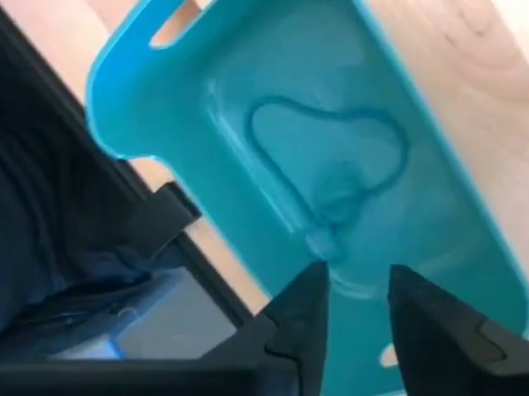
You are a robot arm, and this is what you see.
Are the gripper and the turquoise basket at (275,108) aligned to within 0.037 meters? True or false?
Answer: False.
